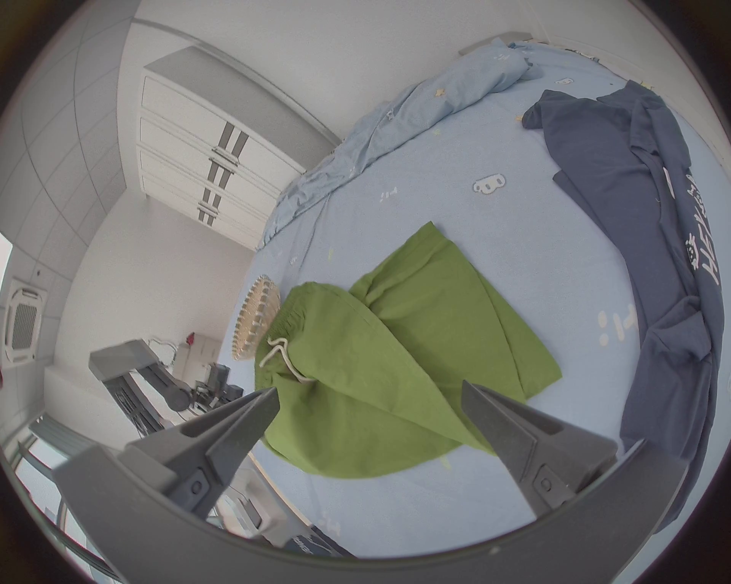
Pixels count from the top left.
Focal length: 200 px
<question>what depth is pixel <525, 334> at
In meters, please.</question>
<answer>0.152 meters</answer>
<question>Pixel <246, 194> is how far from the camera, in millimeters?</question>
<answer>1433 millimeters</answer>
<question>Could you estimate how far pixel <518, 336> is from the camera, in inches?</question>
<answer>6.1 inches</answer>
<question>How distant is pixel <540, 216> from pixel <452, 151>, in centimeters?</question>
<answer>24.9 centimeters</answer>
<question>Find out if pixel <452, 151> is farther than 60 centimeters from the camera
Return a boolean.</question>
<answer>False</answer>
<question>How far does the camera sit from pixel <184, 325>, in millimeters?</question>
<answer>2263 millimeters</answer>
